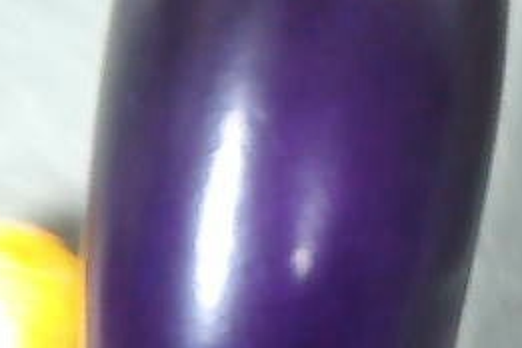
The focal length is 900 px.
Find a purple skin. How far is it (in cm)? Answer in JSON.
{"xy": [301, 77], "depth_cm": 7.7}
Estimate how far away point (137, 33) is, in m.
0.085
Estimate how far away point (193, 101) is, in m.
0.080
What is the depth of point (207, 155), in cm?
8.0
